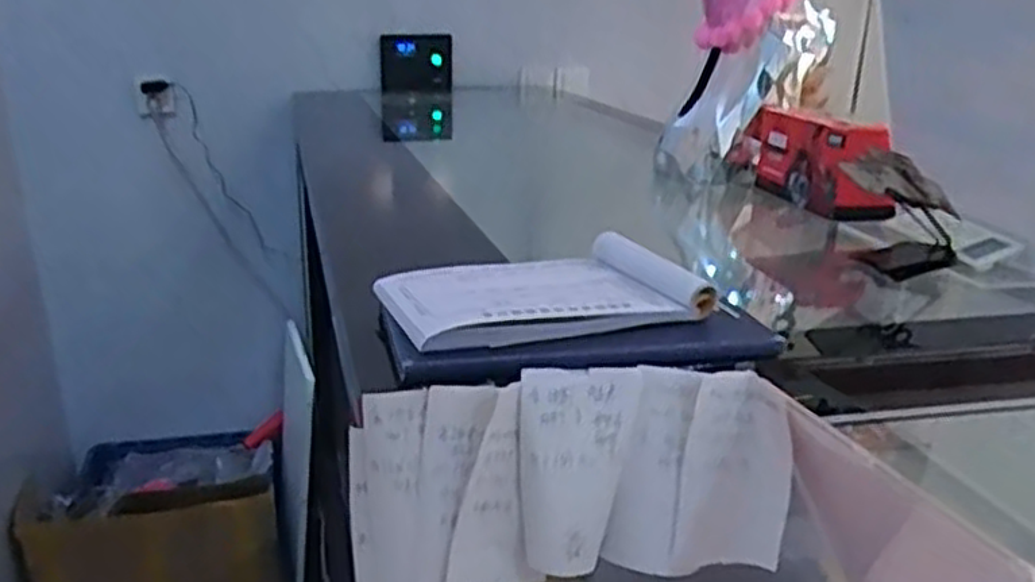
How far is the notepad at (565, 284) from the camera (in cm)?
61.0
